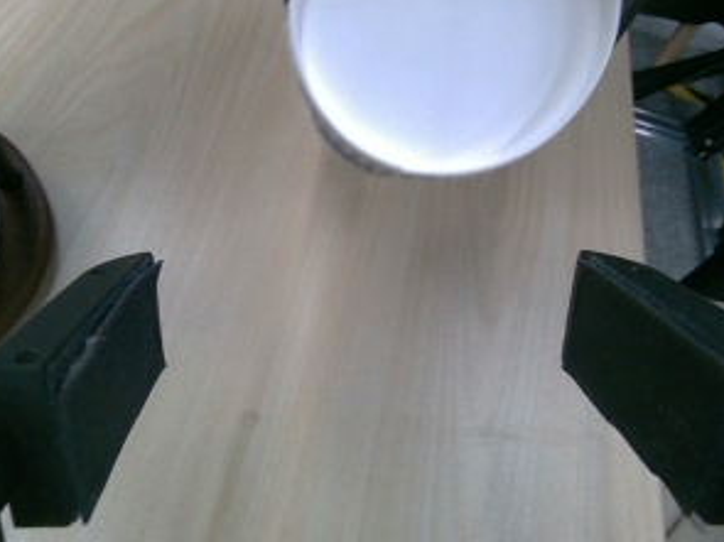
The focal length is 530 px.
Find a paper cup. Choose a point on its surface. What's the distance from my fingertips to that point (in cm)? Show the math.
Where the fingertips would meet: at (358, 283), depth ~ 11.4 cm
Paper cup: at (450, 45), depth ~ 10.0 cm
Forward = object depth - fingertip depth = 10.0 - 11.4 = -1.4 cm
Right of the fingertips ~ 1.6 cm
Down from the fingertips ~ -4.6 cm
Straight-line distance = sqrt(forward**2 + right**2 + down**2) = sqrt((-1.4)**2 + 1.6**2 + (-4.6)**2) = 5.1 cm
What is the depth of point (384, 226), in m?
0.222
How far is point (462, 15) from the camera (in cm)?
10.0
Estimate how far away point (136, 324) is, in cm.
8.6
